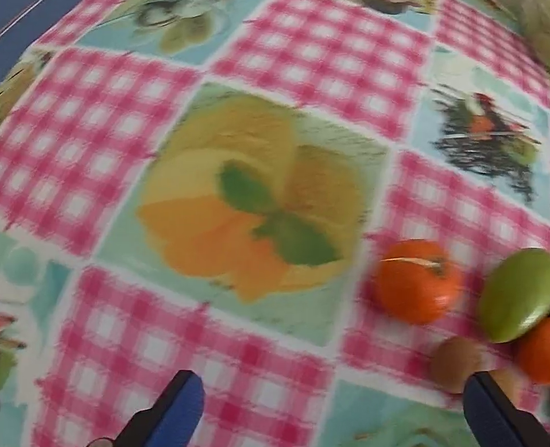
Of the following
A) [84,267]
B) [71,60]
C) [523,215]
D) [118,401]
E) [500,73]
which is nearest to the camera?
[118,401]

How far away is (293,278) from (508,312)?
3.98 inches

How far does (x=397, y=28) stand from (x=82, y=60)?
0.23 meters

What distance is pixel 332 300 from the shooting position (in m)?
0.15

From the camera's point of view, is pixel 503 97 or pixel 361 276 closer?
pixel 361 276

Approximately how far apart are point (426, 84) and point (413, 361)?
7.18 inches

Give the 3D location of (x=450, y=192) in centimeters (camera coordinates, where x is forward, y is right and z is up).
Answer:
(18.3, 9.8, 2.0)

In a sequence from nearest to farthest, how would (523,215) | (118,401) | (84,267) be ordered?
(118,401)
(84,267)
(523,215)

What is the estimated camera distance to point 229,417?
130 mm

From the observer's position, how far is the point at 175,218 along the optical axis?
16.4cm

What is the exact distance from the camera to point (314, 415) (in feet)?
0.44

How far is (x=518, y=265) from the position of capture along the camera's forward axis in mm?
138

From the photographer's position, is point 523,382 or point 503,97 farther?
point 503,97

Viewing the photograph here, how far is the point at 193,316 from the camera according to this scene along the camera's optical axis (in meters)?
0.15

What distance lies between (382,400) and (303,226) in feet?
0.29

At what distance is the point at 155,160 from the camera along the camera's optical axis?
176mm

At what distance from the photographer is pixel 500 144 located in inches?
8.04

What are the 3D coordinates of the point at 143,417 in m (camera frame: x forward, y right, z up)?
(0.077, -0.036, -0.048)

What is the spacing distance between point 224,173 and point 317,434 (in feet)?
0.42

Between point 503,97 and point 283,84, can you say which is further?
point 503,97

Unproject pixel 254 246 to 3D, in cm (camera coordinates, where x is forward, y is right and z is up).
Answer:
(16.1, -0.9, -1.0)

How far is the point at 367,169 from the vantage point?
18.3 cm

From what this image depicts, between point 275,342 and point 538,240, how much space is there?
0.570ft
